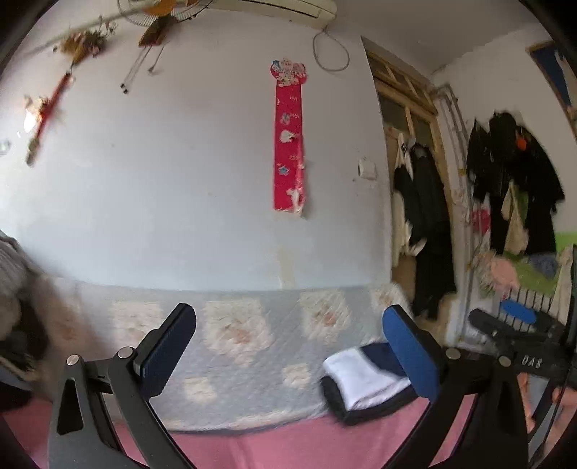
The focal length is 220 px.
Q1. Camera distance of the point at (x=296, y=415)? Answer in mm.
A1. 502

Q2. I'm wondering how far the point at (x=237, y=306) is from the point at (x=269, y=184). Answer in mm.
A2. 426

Q3. I want to know how far the point at (x=269, y=184) is from the camera. Answer in mm.
A3. 767

